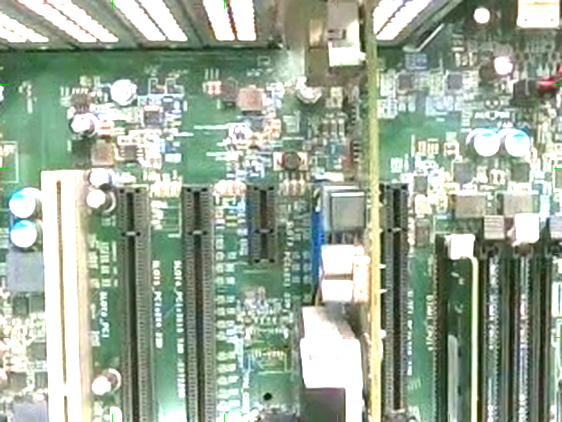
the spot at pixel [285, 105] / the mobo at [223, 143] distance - 2.3 centimeters
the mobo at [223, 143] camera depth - 22.7 centimeters
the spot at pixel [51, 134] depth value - 22.6 centimeters
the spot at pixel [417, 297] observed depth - 23.1 centimeters
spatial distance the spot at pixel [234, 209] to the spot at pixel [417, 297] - 6.6 centimeters
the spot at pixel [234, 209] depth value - 22.9 centimeters
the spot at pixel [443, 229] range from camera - 23.0 centimeters
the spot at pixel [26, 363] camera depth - 22.9 centimeters
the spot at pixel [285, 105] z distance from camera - 22.7 centimeters
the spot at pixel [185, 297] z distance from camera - 22.8 centimeters
